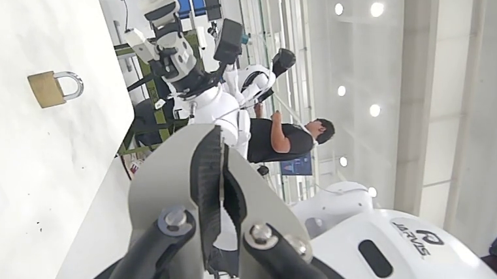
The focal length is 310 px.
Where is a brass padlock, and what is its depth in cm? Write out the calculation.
Location: (46, 88)
Edge pixels: (53, 71), (60, 103)
Apparent span = sqrt((60 - 53)**2 + (103 - 71)**2) = 33 px
Actual span ~ 4.2 cm
Depth = focal length * actual span / apparent span = 310 * 4.2 / 33 = 39.5 cm
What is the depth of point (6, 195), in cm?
31.4
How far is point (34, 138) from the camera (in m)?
0.38
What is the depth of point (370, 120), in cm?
486.3
